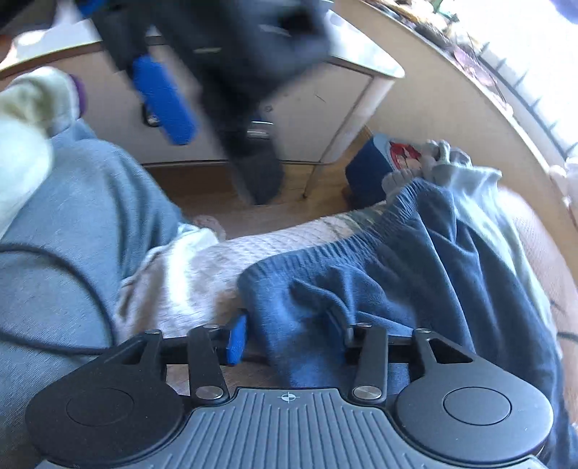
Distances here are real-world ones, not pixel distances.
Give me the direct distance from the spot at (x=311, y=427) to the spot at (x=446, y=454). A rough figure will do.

Roughly 3cm

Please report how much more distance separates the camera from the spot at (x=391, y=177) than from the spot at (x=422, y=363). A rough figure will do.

Roughly 23cm

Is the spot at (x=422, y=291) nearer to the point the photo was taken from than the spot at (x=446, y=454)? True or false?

False

